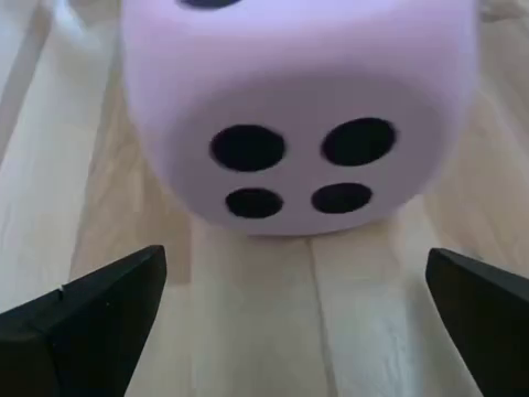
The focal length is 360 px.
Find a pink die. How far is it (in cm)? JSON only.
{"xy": [300, 95], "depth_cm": 7.6}
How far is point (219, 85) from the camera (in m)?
0.073
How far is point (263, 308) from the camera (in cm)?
11.8
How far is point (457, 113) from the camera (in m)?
0.086
